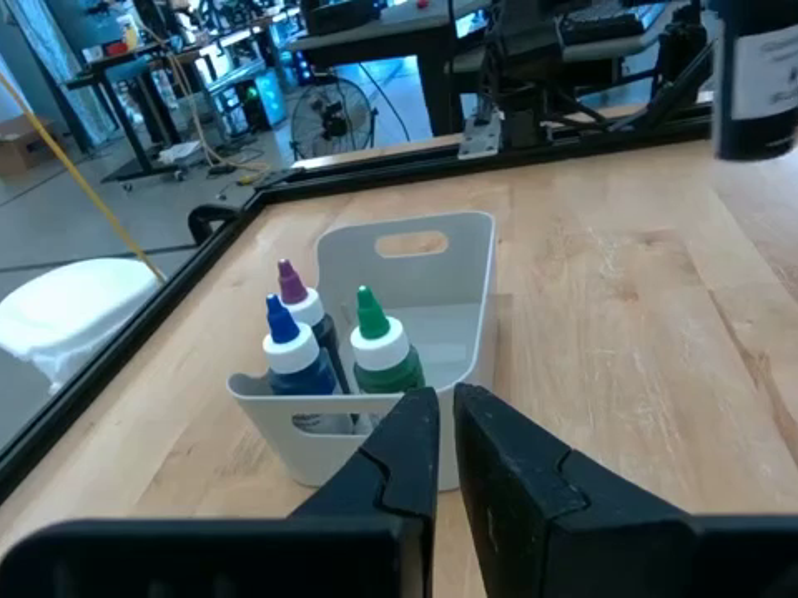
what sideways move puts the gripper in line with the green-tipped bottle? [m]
Left by 0.01 m

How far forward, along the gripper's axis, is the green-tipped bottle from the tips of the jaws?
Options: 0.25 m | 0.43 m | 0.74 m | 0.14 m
0.14 m

